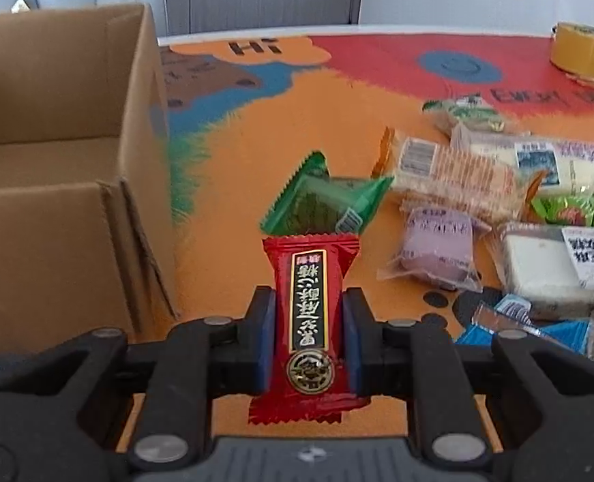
Need the farther of the point at [376, 94] and the point at [5, 305] from the camera.
The point at [376, 94]
Could you estimate how far the point at [517, 241] is from the camera? (Unit: mm) A rough figure will do.
About 250 mm
From the camera, how far is the point at [138, 214]? (Unit: mm) A rough figure will do.
About 157 mm
Please estimate how far the point at [277, 402] lies from the point at [517, 241]. (Unit: mm) A rough figure will do.
About 177 mm
